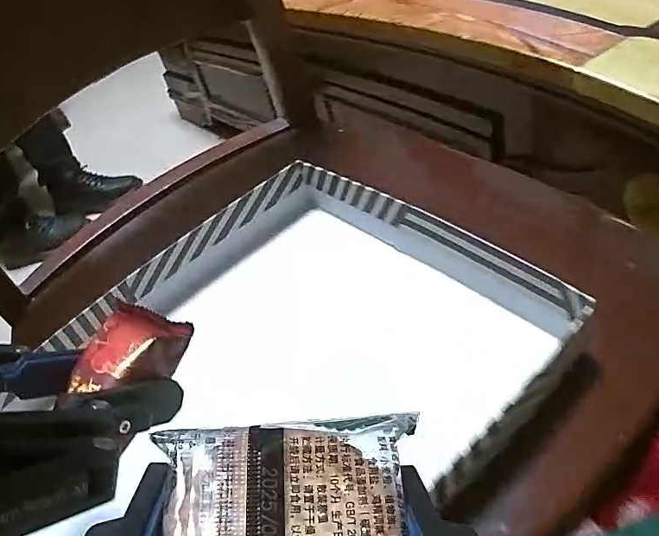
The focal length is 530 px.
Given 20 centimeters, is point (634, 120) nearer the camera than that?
No
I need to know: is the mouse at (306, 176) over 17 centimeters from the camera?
The camera can't see the mouse from here.
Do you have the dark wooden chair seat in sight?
Yes
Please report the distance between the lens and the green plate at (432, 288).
No green plate in view, so I can't say.
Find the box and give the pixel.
(356, 204)
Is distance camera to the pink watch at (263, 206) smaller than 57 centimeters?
This image doesn't seem to have a pink watch in it.
